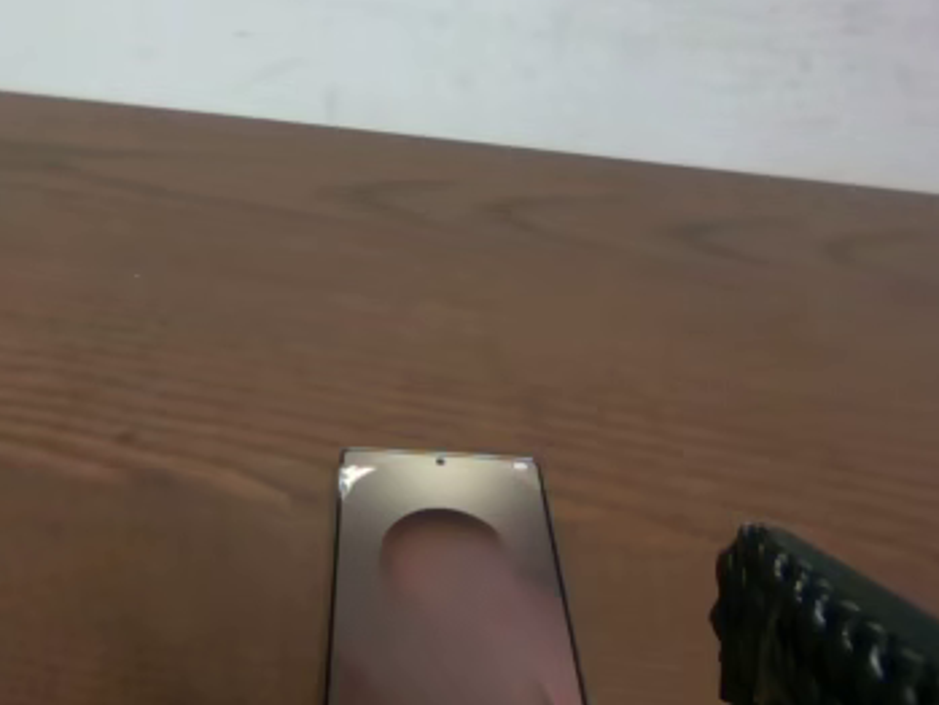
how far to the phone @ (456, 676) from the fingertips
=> 196 millimetres
